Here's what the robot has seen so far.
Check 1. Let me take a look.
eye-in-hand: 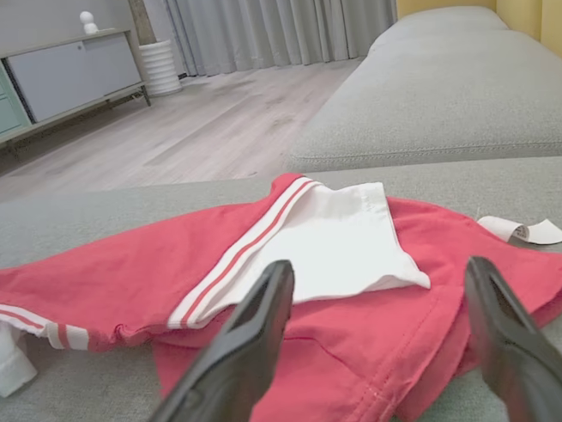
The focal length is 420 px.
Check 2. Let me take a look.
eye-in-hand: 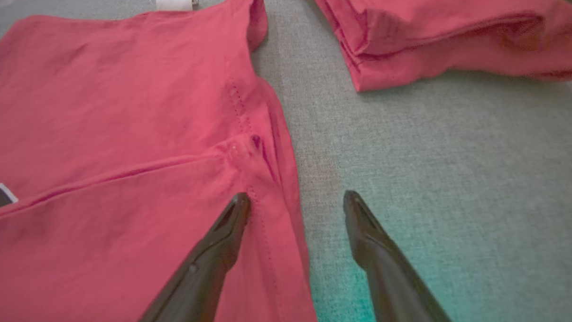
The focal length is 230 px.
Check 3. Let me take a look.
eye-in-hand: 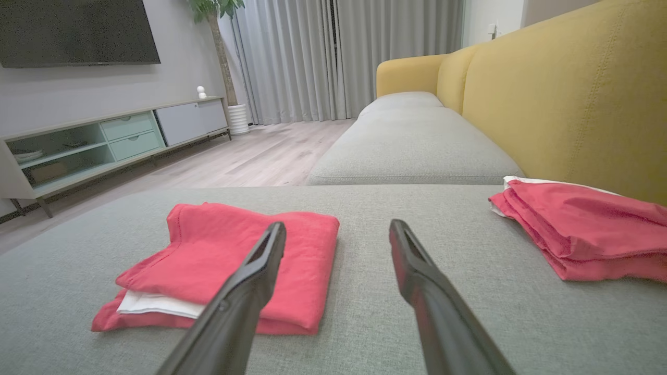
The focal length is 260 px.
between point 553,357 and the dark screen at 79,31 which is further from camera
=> The dark screen at 79,31
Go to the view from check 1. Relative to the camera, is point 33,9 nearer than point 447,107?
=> No
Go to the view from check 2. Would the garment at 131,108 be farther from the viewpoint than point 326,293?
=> Yes
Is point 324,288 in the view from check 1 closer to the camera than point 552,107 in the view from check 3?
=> Yes
